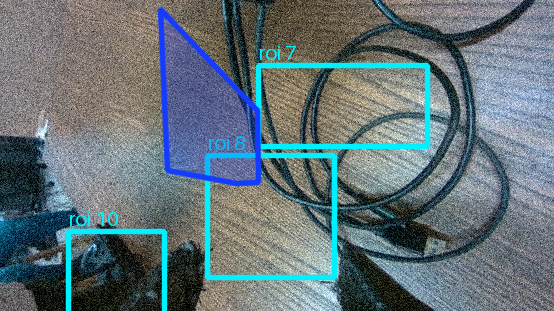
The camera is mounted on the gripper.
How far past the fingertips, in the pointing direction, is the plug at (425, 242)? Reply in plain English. About 84 mm.
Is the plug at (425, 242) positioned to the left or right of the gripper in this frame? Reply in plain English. That's right.
